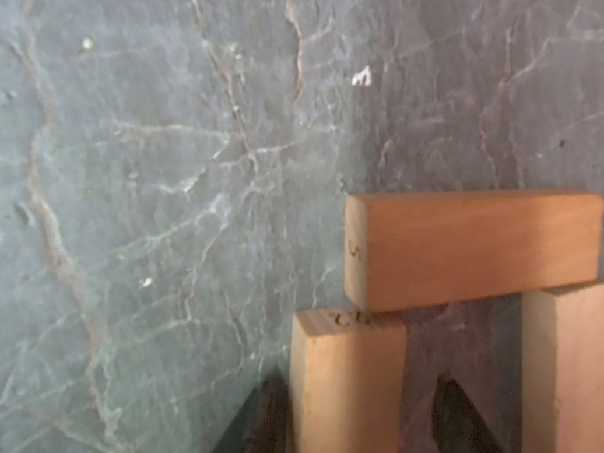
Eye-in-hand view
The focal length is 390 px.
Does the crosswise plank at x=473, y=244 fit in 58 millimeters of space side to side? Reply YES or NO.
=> YES
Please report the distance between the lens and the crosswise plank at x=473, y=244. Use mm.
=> 101
